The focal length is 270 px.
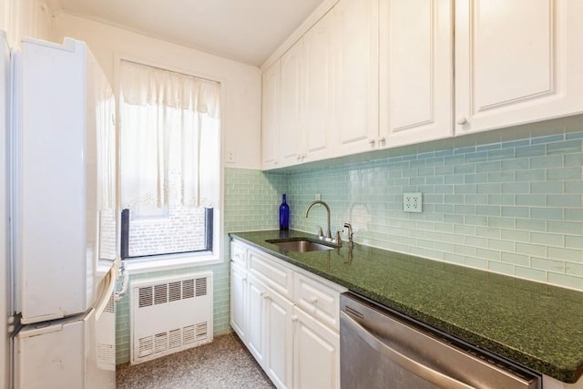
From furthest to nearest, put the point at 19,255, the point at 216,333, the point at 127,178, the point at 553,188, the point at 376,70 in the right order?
the point at 216,333 → the point at 127,178 → the point at 376,70 → the point at 553,188 → the point at 19,255

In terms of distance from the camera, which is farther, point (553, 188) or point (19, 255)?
point (553, 188)

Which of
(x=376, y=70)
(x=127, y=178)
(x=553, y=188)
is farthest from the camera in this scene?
(x=127, y=178)

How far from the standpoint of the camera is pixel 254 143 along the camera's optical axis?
2.56 m

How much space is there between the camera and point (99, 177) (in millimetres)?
1044

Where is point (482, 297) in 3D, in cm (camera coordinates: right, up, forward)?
(66, -36, 92)

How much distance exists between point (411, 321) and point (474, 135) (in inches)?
29.5

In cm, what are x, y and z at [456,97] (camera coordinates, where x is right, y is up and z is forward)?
(64, 38, 103)

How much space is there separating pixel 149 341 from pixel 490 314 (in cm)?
221

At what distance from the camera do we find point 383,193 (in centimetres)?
172

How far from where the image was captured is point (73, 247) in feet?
2.91

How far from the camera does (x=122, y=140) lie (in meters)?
1.96

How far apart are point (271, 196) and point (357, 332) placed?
176 centimetres

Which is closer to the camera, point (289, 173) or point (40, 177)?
point (40, 177)

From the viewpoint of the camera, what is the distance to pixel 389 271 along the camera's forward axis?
1.21 metres

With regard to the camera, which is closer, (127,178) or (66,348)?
(66,348)

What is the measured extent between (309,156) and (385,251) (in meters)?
0.80

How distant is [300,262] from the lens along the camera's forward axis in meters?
1.36

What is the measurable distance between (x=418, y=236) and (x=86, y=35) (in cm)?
260

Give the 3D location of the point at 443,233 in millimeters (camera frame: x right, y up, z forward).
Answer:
(801, -207, 1403)

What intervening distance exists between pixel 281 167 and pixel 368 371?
1.57 metres

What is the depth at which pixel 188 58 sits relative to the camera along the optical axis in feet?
7.33

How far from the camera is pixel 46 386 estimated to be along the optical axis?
86 cm
